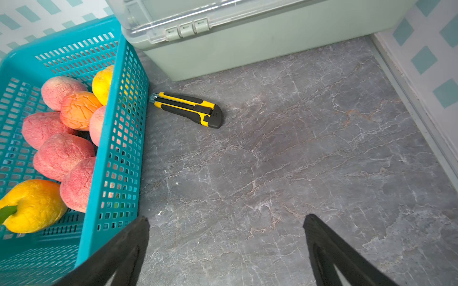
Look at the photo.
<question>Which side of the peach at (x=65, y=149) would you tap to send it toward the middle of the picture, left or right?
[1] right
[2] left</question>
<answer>[2] left</answer>
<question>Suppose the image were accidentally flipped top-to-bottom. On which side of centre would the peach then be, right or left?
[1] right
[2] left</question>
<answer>[2] left</answer>
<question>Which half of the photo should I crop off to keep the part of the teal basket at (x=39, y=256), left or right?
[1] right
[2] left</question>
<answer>[1] right</answer>
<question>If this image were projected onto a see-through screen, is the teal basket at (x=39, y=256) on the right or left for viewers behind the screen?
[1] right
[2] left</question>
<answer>[1] right</answer>
